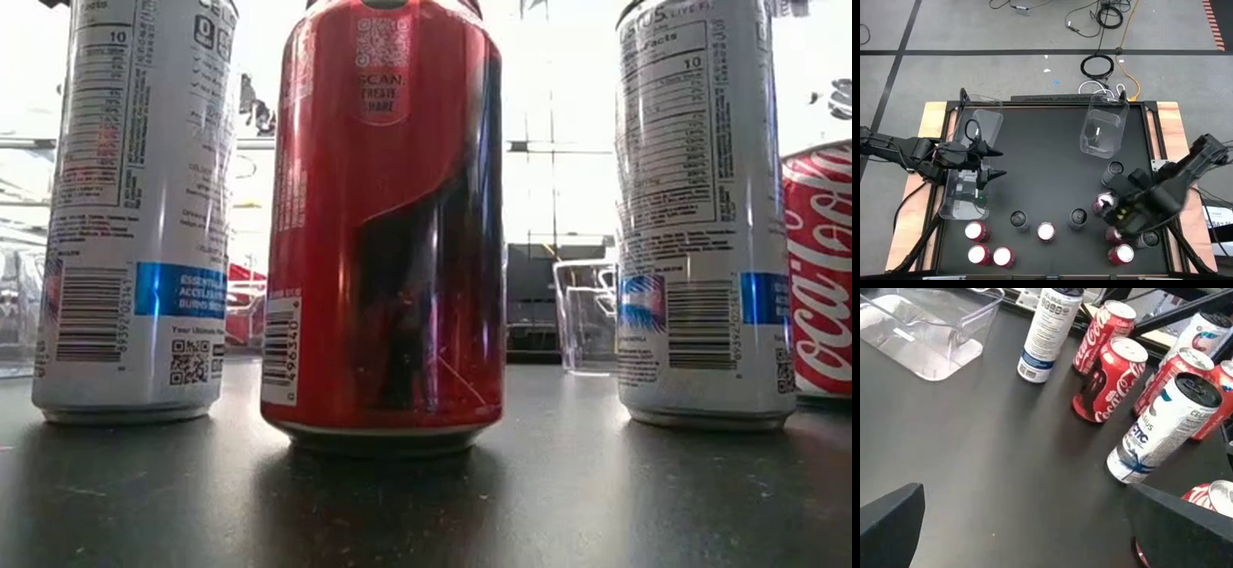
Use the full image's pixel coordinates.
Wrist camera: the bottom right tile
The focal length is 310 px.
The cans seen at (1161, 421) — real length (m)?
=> Estimated 0.162 m.
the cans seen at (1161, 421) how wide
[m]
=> About 0.057 m, judging by the image.
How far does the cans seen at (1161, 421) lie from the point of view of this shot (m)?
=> Depth: 0.346 m.
